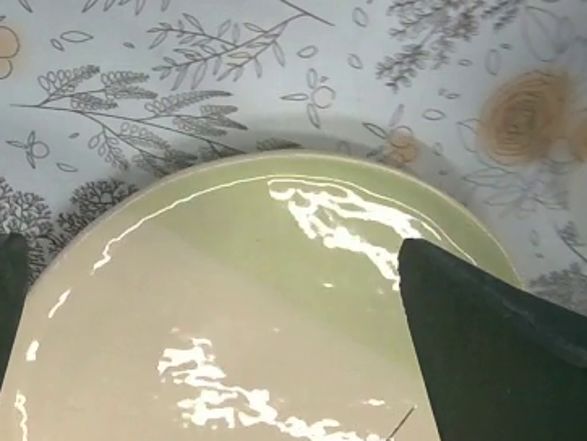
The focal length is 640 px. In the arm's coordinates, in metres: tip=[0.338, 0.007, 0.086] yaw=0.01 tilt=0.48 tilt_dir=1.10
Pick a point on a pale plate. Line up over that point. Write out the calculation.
Pale plate: at (214, 386)
Where the gripper would land: (162, 134)
Offset right in the image ≈ 0.012 m
Offset up in the image ≈ -0.092 m
Image right, in the arm's axes = (cos(yaw), sin(yaw)) = (cos(0.01), sin(0.01)) = (1.000, 0.010)
Image up, in the arm's axes = (-sin(yaw), cos(yaw)) = (-0.010, 1.000)
Move = offset right · image right + offset up · image up = 0.012 · (1.000, 0.010) + (-0.092) · (-0.010, 1.000) = (0.013, -0.092) m
New position = tip + move = (0.338, 0.007) + (0.013, -0.092) = (0.351, -0.085) m
Distance to move = √(0.013² + (-0.092)²) = 0.093 m
Lined up already (within 0.02 m)? 0.093 ≥ 0.02, so no
